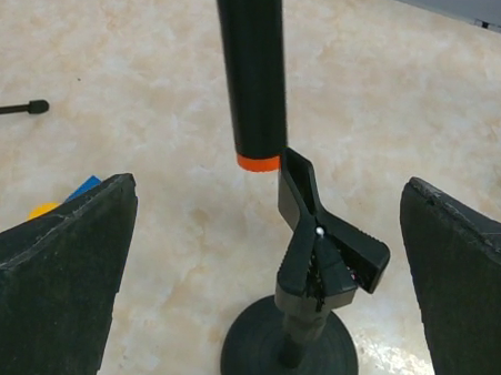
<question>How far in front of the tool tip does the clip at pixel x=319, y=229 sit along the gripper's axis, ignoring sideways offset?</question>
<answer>2.2 centimetres</answer>
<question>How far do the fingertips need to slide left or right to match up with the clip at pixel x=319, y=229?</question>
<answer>Right 2.5 centimetres</answer>
